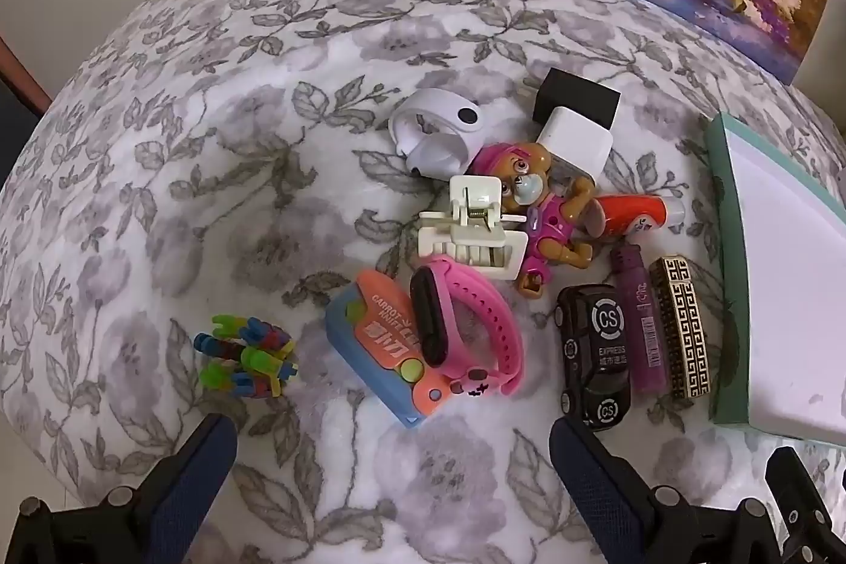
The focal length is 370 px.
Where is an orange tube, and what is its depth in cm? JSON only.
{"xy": [634, 213], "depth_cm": 16.2}
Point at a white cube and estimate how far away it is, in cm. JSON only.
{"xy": [577, 141], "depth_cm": 17.4}
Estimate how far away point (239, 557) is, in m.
0.16
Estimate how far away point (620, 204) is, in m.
0.16
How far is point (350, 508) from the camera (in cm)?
16.3
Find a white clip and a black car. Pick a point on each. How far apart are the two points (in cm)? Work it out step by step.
White clip: pixel (474, 234), depth ≈ 14.7 cm
Black car: pixel (595, 355), depth ≈ 14.6 cm
Offset across the image ≈ 7.6 cm
Depth offset = 14.7 - 14.6 = 0.1 cm
Distance = √(offset across the image² + depth offset²) = √(7.6² + 0.1²) = 7.6 cm
